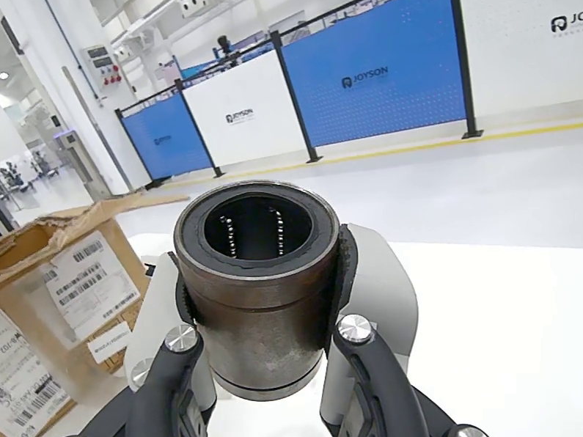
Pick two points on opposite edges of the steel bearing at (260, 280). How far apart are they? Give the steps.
Real size ≈ 7.4 cm
Endpoints: (260, 181), (260, 399)
Size in the image = 399 - 181 = 218 px
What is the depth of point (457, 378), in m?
0.265
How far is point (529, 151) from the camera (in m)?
2.099
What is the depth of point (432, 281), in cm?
36.8
